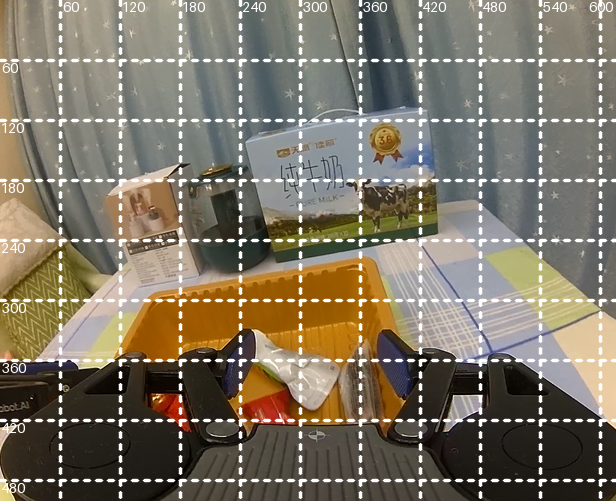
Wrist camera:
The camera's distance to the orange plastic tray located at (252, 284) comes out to 34.4 cm.
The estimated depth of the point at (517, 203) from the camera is 60.0 cm.
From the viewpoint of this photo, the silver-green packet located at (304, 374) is 27.4 cm away.
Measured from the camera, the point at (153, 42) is 68.3 cm away.
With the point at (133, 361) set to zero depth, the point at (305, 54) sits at 46.0 cm.
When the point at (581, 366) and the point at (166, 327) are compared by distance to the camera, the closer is the point at (581, 366).
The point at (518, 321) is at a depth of 28.9 cm.
